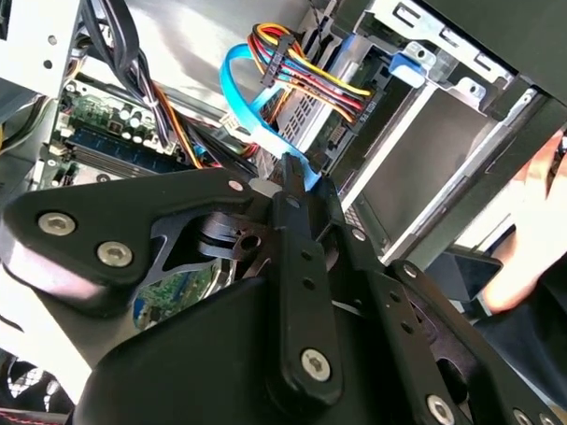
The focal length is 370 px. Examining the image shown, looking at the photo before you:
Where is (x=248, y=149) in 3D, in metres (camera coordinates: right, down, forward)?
(-0.028, -0.049, 0.288)

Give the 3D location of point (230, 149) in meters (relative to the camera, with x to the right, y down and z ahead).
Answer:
(-0.041, -0.049, 0.286)

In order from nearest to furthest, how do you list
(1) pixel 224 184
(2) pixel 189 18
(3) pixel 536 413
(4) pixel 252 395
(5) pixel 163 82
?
(4) pixel 252 395 < (3) pixel 536 413 < (1) pixel 224 184 < (2) pixel 189 18 < (5) pixel 163 82

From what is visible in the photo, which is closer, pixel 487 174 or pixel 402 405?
pixel 402 405

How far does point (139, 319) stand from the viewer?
43.0 centimetres

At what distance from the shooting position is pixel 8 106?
0.19 metres

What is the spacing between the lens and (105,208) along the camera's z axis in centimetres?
7.9

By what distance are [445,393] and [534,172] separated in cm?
40.3

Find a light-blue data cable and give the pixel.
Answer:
(244,109)

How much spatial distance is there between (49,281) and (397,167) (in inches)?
10.25

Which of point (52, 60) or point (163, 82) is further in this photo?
point (163, 82)

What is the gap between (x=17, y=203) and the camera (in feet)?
0.23

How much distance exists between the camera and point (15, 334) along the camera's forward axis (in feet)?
0.24

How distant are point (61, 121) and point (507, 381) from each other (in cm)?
33.7

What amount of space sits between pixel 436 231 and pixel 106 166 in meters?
0.26

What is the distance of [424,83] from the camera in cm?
18.6

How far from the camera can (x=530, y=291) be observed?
532 millimetres

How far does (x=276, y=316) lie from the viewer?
2.90 inches
